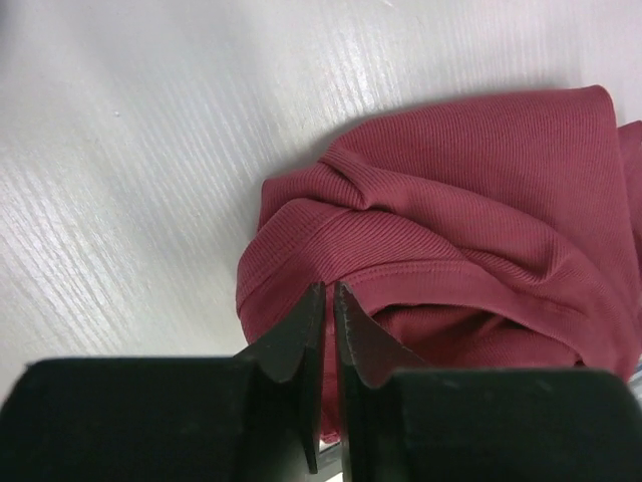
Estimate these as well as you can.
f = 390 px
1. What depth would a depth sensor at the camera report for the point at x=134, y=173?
Close to 164 mm.
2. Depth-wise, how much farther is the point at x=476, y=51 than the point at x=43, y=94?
Estimated 48 mm.
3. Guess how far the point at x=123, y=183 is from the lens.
164 mm or so.
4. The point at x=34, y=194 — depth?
Roughly 155 mm from the viewpoint.
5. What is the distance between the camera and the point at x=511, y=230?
Its depth is about 187 mm.
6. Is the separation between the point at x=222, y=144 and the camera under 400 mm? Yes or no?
yes
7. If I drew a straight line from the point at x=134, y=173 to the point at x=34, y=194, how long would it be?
Just about 39 mm.
